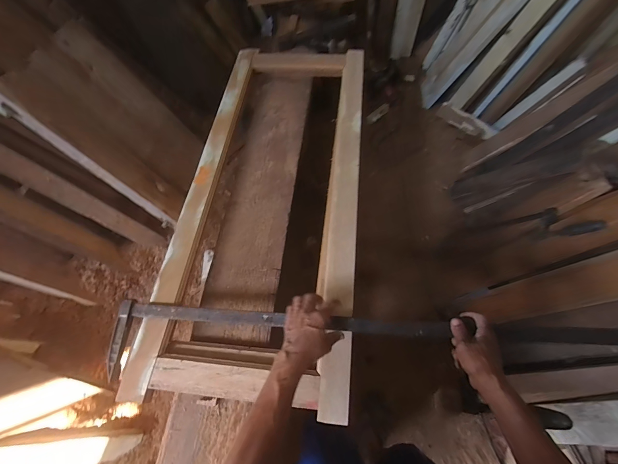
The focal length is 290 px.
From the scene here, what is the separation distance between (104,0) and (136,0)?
0.144 meters

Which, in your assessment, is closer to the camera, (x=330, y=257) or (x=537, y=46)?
(x=330, y=257)

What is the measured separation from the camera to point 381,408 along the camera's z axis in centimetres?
116.3

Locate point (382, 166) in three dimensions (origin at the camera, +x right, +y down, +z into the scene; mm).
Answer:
(482, -430, 1905)

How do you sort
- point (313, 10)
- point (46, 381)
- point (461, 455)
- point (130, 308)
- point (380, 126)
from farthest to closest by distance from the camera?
point (380, 126) → point (313, 10) → point (461, 455) → point (46, 381) → point (130, 308)

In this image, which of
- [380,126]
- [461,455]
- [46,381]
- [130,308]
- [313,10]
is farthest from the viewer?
[380,126]

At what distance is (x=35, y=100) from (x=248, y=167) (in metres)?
0.660

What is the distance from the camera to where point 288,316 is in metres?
0.582

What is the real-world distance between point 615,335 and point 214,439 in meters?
0.841

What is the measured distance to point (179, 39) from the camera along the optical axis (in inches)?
60.59

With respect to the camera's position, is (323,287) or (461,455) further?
(461,455)

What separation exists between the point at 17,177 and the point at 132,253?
1.377ft

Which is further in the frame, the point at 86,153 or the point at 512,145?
the point at 512,145

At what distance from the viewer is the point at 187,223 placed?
77.4 cm

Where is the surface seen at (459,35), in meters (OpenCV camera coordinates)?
(0.902, -1.173, 1.734)

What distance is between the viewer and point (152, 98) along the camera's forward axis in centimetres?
119.7

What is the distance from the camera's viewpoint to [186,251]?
0.745m

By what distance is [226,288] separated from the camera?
0.762 metres

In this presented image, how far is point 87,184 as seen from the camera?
3.409ft

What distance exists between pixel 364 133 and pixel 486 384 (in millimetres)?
1714

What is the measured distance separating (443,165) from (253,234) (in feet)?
4.257

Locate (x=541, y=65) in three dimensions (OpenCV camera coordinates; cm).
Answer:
(110.2, -78.9, 137.5)

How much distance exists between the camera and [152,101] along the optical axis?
1.195 metres
